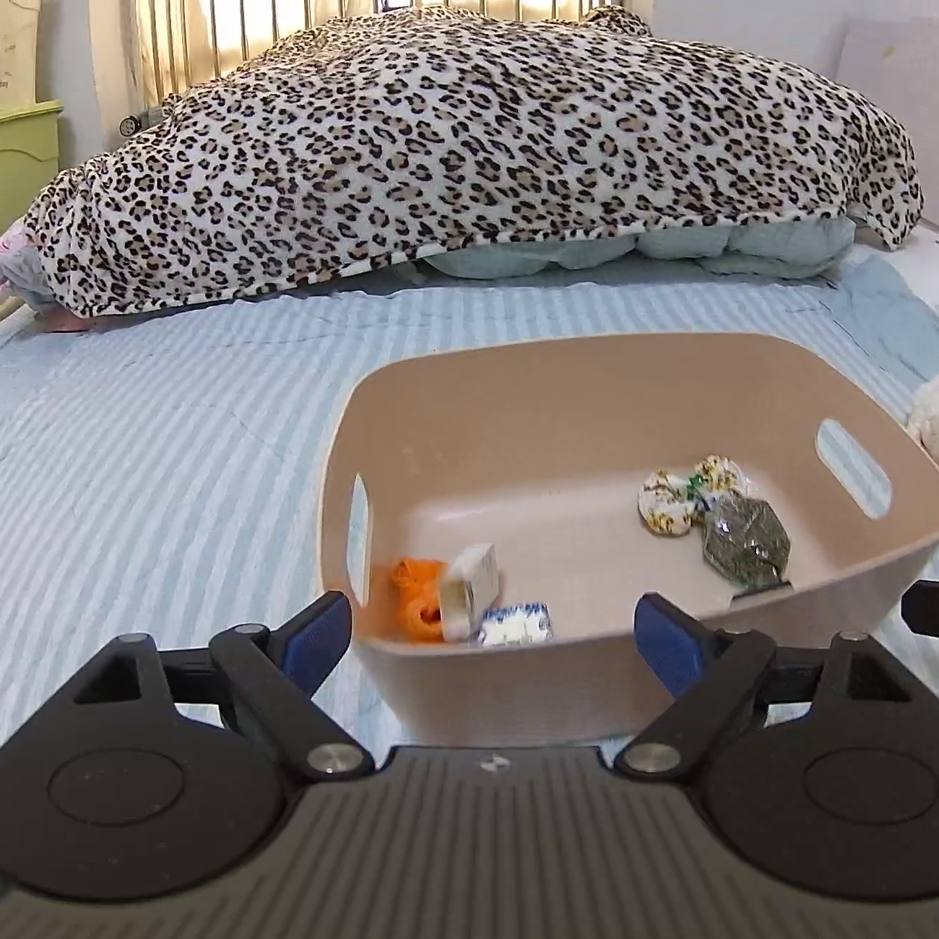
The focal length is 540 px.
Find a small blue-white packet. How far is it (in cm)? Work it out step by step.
Location: (517, 626)
Edge pixels: (479, 631), (550, 620)
Size in pixels = √((550 − 479)² + (631 − 620)²) = 72 px
True size ≈ 3.7 cm
Depth = focal length × true size / size in pixels = 540 × 3.7 / 72 = 27.8 cm
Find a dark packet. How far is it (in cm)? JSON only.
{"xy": [747, 538], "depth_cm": 30.2}
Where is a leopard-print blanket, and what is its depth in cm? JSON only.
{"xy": [481, 143], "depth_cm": 55.7}
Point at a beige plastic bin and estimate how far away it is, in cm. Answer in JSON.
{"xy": [565, 388], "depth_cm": 33.4}
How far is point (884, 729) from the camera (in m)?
0.05
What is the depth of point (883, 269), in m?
0.62
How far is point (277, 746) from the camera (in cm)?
6.2
